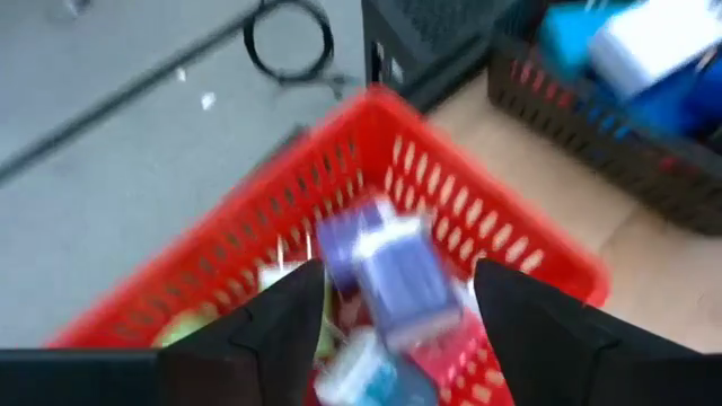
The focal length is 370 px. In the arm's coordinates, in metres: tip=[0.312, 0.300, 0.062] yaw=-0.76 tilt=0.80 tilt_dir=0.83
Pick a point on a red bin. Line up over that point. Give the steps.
Red bin: at (452, 214)
Spot straight below the gripper: (395, 281)
Offset right in the image: about 0.026 m
Offset up in the image: about 0.033 m
Image right, in the arm's axes = (cos(yaw), sin(yaw)) = (cos(-0.76), sin(-0.76)) = (0.725, -0.689)
Image up, in the arm's axes = (-sin(yaw), cos(yaw)) = (0.689, 0.725)
Move = offset right * image right + offset up * image up = 0.026 * (0.725, -0.689) + 0.033 * (0.689, 0.725) = (0.042, 0.006) m
Target = tip + move = (0.312, 0.300) + (0.042, 0.006) = (0.354, 0.306) m
Distance to move = sqrt(0.042^2 + 0.006^2) = 0.042 m
Lined up already (within 0.02 m)? 0.042 >= 0.02, so no
